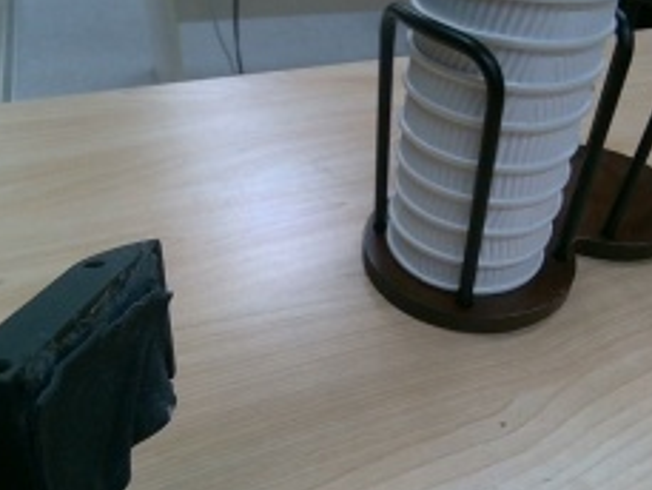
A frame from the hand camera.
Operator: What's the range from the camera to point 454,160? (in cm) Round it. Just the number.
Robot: 24
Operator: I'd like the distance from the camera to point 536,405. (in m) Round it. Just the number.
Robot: 0.24
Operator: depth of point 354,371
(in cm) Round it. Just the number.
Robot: 26
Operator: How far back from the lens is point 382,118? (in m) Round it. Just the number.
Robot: 0.28
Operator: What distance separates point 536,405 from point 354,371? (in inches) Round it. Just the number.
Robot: 3
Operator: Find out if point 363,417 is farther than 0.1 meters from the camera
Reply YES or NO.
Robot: YES.
